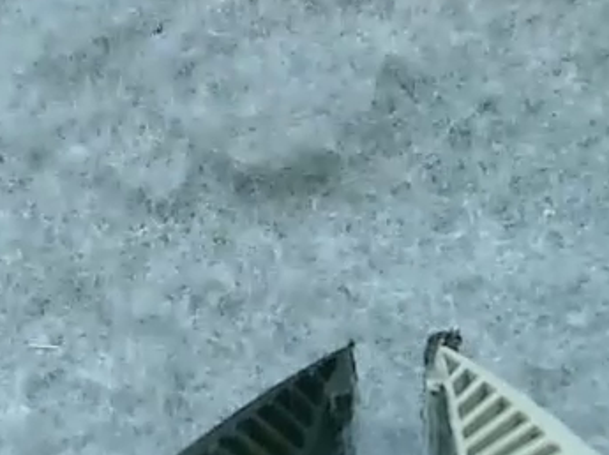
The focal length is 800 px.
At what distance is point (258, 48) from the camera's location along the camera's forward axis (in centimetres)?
14.9

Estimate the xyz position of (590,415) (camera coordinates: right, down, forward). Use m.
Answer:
(0.046, 0.030, 0.125)

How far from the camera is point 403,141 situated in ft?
0.46

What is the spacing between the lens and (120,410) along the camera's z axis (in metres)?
0.15

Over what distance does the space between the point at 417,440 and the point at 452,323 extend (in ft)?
0.07

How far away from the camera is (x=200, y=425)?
149 mm

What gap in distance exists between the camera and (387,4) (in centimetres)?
14.2

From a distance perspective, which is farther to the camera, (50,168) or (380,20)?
(50,168)

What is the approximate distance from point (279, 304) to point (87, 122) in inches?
2.10

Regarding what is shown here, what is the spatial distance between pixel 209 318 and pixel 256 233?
18mm

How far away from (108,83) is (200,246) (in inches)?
1.47

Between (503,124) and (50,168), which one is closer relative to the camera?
(503,124)

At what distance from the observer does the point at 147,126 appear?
15.6 cm

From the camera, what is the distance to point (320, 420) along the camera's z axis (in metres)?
0.12

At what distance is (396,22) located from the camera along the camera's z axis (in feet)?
0.46

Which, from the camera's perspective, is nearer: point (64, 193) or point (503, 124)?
point (503, 124)

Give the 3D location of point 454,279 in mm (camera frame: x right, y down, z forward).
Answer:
(26, 9, 134)

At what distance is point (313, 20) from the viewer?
146 millimetres

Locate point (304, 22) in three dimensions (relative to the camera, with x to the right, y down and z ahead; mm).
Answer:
(0, -37, 147)

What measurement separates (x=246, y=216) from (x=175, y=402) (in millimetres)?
37

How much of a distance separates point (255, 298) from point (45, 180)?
5.0 centimetres
